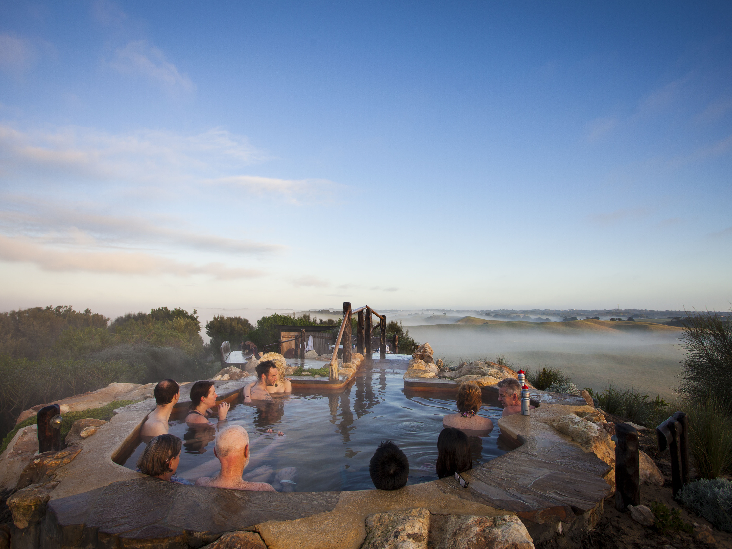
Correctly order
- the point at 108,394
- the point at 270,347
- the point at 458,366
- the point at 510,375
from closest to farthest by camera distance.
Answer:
the point at 108,394 → the point at 510,375 → the point at 458,366 → the point at 270,347

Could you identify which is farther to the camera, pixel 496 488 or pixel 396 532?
pixel 496 488

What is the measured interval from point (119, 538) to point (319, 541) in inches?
46.3

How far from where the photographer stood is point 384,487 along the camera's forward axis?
9.08 feet

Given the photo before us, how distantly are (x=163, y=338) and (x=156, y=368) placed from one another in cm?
233

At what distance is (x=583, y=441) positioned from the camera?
4.03 meters

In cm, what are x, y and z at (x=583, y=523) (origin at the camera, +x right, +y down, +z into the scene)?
(159, 184, 284)

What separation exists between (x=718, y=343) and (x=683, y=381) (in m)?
1.02

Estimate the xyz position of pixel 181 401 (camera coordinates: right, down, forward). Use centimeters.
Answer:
(-294, 204, 597)

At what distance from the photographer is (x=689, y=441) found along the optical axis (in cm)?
420

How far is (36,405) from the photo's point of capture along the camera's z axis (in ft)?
19.6

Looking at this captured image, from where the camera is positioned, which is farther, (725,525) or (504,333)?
(504,333)

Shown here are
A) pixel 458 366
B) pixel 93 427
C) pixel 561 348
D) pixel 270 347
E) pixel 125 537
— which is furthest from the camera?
pixel 561 348

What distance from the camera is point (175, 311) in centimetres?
1732

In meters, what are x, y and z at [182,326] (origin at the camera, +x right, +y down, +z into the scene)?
(-7.24, 2.10, 14.84)

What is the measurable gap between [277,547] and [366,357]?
10.7m

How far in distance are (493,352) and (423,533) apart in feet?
82.0

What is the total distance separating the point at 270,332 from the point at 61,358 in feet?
30.6

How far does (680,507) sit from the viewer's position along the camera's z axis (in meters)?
3.56

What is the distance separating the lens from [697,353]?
671 centimetres

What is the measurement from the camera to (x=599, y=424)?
4831mm

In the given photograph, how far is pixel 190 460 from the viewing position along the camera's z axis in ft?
15.2

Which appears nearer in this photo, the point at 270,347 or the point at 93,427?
the point at 93,427
